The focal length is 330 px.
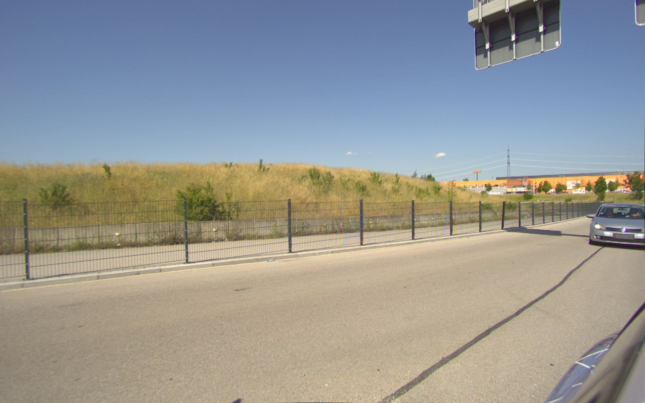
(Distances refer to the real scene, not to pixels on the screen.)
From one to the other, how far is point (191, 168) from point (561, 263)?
880 inches

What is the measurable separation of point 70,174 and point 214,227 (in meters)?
12.2

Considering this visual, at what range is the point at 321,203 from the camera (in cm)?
2030

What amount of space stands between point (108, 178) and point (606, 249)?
21.4 m

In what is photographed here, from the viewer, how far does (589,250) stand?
32.9 feet

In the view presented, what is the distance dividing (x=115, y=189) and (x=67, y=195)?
118 inches

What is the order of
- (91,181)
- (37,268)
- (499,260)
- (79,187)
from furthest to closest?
1. (91,181)
2. (79,187)
3. (499,260)
4. (37,268)

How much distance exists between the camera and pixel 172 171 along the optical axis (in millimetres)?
21475

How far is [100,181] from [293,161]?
2171 centimetres

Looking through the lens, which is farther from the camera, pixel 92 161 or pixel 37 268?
pixel 92 161

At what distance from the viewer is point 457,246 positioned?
10402 millimetres

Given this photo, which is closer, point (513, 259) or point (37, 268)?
point (37, 268)

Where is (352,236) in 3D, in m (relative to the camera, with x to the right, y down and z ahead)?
(1.34, 1.50, 13.22)

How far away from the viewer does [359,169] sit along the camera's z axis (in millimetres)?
40672

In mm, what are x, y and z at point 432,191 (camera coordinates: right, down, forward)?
(12869, -700, 37571)

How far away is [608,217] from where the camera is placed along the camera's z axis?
11.6 meters

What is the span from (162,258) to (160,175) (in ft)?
44.5

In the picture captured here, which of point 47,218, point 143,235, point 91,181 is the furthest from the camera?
point 91,181

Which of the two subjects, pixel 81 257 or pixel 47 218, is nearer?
pixel 81 257

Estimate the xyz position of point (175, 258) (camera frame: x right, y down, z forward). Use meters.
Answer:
(-3.48, 1.42, 8.13)

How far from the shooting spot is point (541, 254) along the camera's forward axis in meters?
8.94

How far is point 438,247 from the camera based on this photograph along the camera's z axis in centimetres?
1022

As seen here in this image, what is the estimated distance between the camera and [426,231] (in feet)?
51.8
